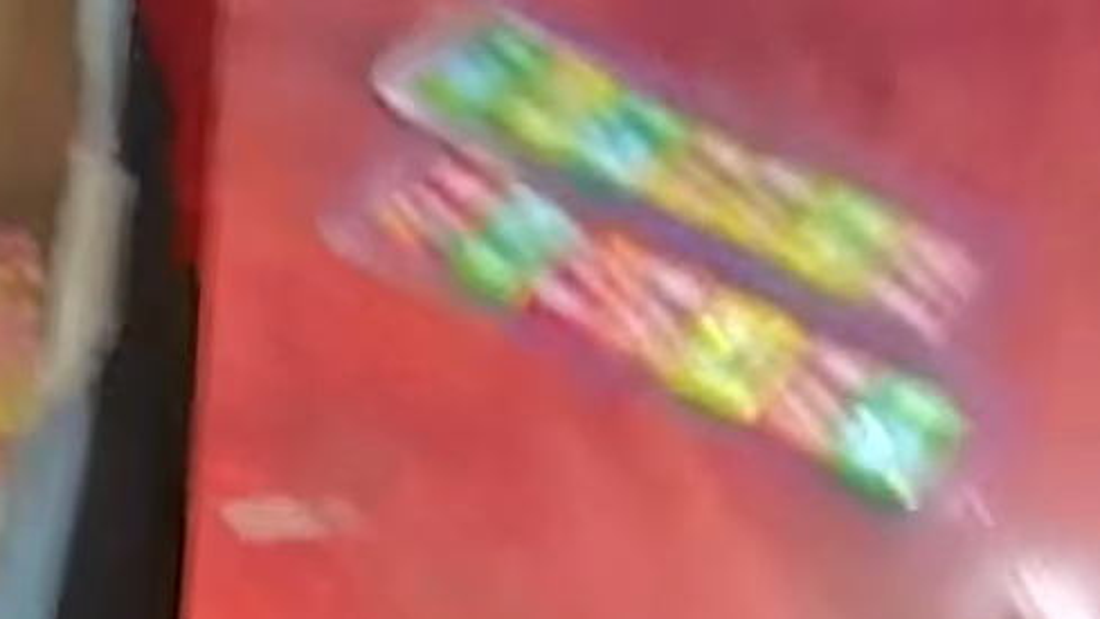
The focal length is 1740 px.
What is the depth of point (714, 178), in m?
0.36
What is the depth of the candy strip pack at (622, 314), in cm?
34.0
